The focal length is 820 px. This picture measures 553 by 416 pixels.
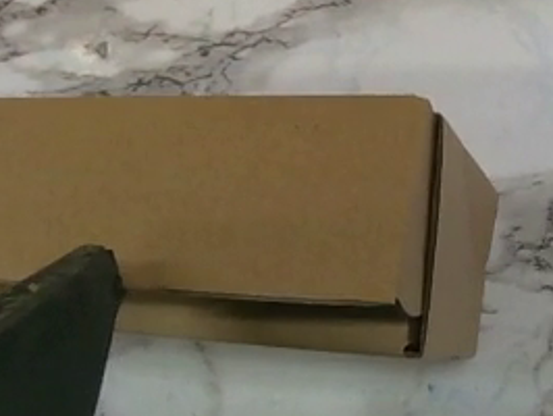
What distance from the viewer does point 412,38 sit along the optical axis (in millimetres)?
266

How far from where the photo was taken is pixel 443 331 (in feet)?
0.617

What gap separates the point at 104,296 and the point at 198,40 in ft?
0.537

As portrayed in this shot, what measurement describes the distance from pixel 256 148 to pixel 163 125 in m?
0.024

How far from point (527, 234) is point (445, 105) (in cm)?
4.9

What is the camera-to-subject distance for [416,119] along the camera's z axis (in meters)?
0.163

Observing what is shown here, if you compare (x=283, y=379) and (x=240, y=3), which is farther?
(x=240, y=3)

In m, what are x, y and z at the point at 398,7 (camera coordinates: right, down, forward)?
(0.041, -0.068, 0.270)

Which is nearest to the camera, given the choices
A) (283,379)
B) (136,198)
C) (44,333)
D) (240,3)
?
(44,333)

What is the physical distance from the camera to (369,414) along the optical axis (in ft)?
0.829

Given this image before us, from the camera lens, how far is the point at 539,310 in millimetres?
239

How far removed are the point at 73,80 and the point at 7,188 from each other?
131 millimetres

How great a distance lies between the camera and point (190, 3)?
29.8 cm

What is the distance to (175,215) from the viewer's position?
0.170 meters

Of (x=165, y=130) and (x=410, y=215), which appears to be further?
(x=165, y=130)

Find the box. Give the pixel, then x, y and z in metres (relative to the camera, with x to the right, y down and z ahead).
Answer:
(113, 184), at (-0.034, -0.005, 0.178)

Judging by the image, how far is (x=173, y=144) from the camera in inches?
7.03

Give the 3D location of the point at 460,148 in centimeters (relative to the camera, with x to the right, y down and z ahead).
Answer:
(4.3, -1.4, 18.8)
